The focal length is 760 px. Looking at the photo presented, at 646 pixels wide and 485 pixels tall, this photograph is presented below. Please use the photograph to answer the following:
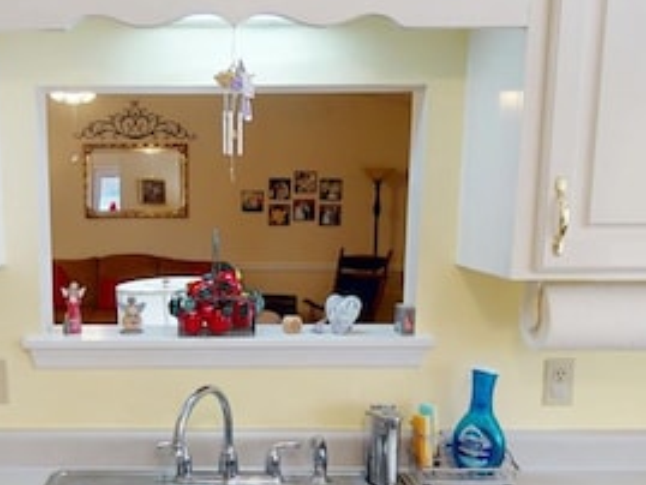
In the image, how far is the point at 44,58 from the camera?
1653mm

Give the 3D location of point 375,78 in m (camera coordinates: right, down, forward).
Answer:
(0.11, -0.36, 1.75)

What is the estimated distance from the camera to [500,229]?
1.55 meters

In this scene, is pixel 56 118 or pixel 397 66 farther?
pixel 56 118

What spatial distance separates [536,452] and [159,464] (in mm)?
886

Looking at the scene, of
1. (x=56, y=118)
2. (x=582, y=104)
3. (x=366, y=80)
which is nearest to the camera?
(x=582, y=104)

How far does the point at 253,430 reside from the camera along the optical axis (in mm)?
1768

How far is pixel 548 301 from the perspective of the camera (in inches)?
64.4

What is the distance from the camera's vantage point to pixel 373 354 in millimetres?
1788

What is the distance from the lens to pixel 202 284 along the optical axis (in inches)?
72.2

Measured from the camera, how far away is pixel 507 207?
152cm

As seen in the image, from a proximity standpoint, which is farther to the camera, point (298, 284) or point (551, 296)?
point (298, 284)

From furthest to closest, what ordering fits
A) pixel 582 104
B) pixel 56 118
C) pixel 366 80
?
pixel 56 118
pixel 366 80
pixel 582 104

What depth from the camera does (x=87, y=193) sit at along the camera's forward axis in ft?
18.9

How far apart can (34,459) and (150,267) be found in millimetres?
4242

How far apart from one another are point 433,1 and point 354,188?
182 inches

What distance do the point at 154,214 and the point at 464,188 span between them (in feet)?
14.5

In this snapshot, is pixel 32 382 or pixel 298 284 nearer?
pixel 32 382

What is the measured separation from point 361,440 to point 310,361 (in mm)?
221

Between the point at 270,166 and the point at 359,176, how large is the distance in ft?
2.26

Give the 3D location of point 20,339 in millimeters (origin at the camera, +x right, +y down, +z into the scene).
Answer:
(-705, 225, 1681)

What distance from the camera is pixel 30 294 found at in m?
1.68

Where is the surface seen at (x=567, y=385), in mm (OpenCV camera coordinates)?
(564, 342, 1873)
